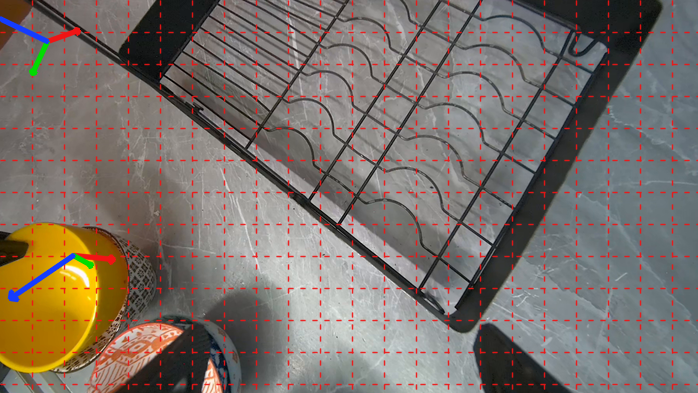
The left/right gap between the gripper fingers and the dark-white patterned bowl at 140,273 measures 19 centimeters left.
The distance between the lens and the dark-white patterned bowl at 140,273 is 25 centimeters.
